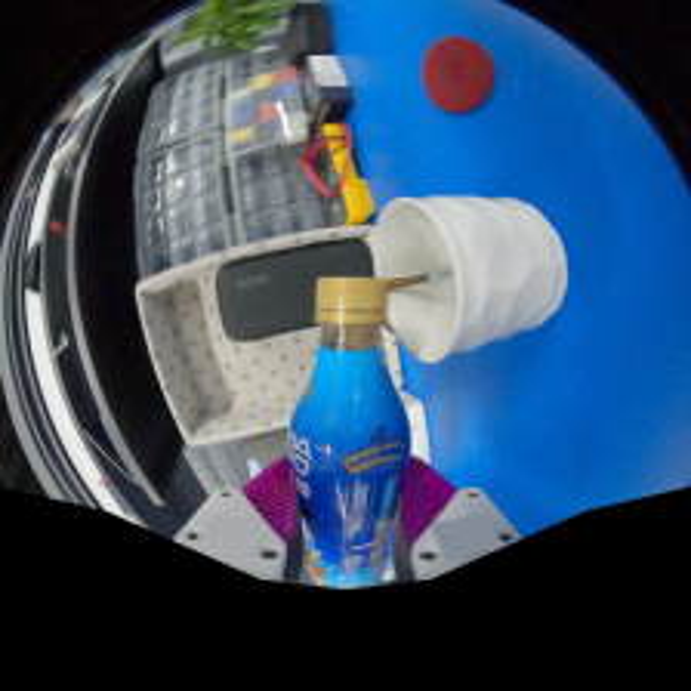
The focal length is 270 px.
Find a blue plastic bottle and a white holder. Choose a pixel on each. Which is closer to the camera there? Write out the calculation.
Blue plastic bottle: pixel (350, 448), depth ≈ 8.8 cm
White holder: pixel (205, 334), depth ≈ 38.6 cm
Depths: 8.8 < 38.6
Closer: blue plastic bottle
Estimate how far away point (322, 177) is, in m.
0.371
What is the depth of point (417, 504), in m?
0.088
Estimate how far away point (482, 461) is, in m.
0.247
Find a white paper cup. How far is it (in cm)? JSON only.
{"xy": [479, 273], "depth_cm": 9.4}
